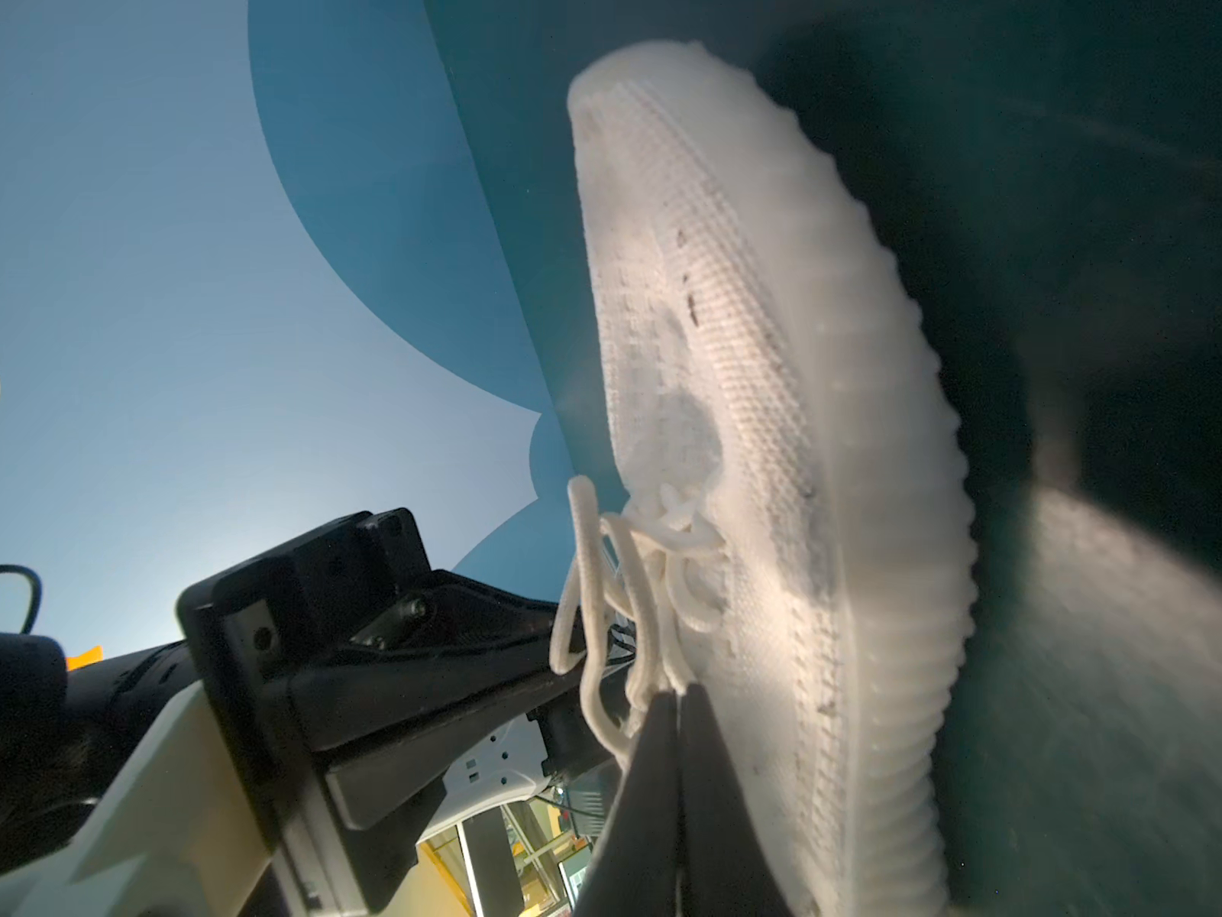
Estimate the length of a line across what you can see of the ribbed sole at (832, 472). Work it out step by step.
Actual span ≈ 14.1 cm
Endpoints: (697, 45), (928, 772)
Apparent span = √((928 − 697)² + (772 − 45)²) = 763 px
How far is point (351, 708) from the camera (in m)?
0.133
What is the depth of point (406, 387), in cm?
65.5
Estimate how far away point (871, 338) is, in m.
0.078
